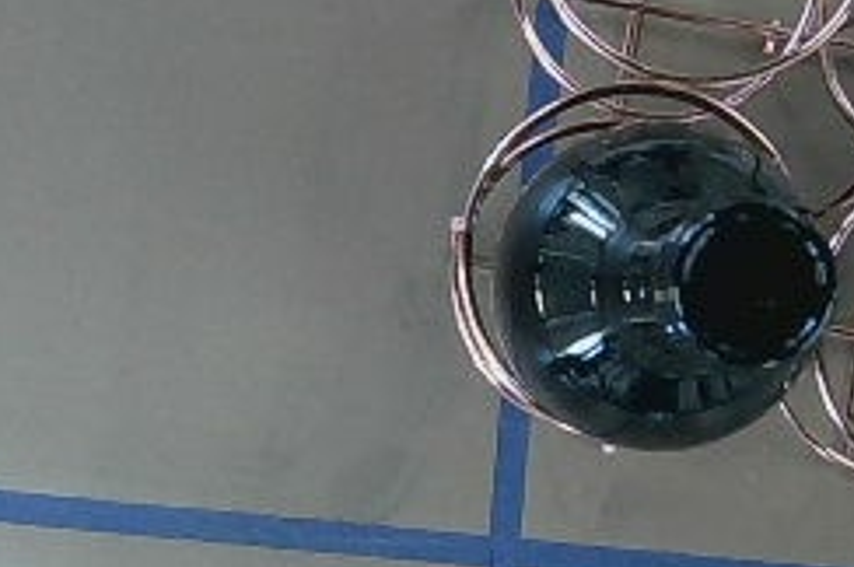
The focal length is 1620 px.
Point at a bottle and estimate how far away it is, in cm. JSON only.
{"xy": [663, 271], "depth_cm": 25.8}
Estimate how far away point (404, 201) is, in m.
0.504
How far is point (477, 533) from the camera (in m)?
0.501
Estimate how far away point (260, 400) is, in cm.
50.2
